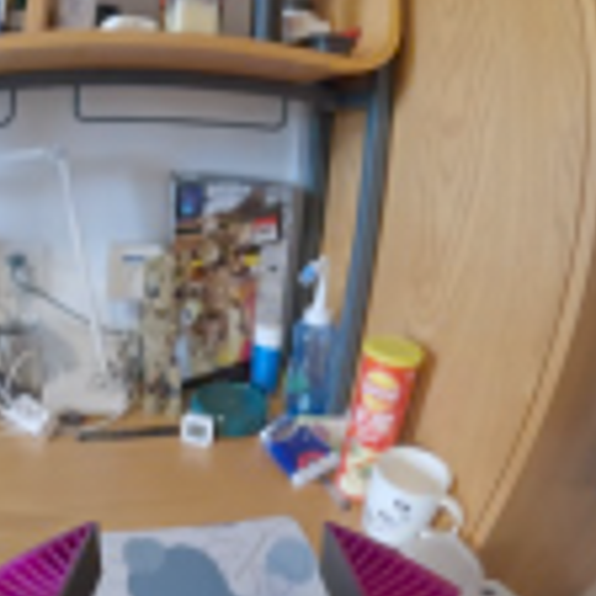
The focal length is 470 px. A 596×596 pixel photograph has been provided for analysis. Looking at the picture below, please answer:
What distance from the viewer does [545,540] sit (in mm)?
578

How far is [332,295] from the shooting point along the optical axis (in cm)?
80.0

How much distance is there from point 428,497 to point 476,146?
0.389 m

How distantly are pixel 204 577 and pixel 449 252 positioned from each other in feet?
1.500

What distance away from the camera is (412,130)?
576 millimetres

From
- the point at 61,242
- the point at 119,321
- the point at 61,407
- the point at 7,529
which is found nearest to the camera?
the point at 7,529

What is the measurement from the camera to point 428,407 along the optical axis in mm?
572

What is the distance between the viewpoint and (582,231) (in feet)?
1.176

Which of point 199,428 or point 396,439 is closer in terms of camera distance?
point 396,439

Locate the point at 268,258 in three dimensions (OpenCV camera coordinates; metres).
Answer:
(-0.047, -0.067, 0.775)

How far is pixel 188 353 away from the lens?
0.774 metres

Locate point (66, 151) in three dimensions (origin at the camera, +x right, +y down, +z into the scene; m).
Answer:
(-0.360, -0.249, 0.663)

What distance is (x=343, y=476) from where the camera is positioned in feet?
1.908

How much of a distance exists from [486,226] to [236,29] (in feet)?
1.669

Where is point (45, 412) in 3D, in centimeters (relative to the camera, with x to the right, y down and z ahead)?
(-36.0, 16.2, 58.5)

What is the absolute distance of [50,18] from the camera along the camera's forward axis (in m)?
0.406

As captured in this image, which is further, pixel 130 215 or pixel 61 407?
pixel 130 215

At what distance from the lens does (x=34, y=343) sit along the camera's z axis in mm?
664

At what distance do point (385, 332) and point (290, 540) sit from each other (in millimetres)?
317

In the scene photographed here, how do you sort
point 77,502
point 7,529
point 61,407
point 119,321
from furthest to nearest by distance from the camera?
point 119,321
point 61,407
point 77,502
point 7,529

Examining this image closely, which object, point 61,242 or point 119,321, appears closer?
point 61,242

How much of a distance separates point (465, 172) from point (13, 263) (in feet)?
2.247

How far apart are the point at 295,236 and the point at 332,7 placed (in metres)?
0.394
